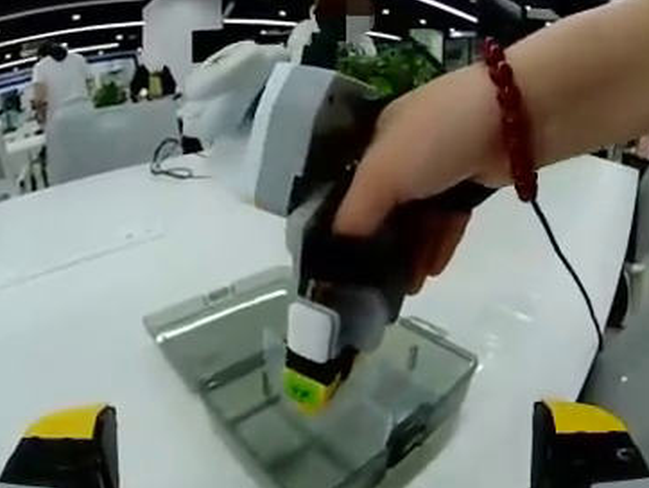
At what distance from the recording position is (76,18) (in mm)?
4204

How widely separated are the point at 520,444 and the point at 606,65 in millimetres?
244

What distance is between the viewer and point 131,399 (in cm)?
25.7

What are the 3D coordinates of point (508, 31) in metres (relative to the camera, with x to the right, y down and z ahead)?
(1.026, -1.181, 1.682)

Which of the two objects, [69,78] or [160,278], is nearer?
[160,278]

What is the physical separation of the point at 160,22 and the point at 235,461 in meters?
5.98

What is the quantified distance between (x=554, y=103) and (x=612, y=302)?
0.41m

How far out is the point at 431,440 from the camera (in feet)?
0.76

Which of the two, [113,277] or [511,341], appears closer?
[511,341]

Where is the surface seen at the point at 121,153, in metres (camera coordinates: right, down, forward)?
(-0.640, -0.285, 1.043)

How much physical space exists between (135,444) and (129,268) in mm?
290

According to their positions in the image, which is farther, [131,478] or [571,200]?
[571,200]

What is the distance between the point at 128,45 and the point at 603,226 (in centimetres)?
637.5

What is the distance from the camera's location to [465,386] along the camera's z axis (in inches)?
9.38

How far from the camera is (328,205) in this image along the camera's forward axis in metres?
0.15

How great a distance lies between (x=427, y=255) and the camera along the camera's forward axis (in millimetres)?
181

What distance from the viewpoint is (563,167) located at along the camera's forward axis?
3.579 ft

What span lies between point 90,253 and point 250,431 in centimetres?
41.1

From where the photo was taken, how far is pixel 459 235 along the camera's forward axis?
0.18 metres

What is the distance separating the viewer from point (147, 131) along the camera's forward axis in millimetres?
1097

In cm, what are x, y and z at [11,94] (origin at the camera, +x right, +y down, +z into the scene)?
(-498.1, -238.6, 411.3)

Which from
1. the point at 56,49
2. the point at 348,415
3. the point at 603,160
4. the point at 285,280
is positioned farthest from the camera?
the point at 56,49

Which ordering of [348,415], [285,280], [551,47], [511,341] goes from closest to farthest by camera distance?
[551,47] < [348,415] < [511,341] < [285,280]
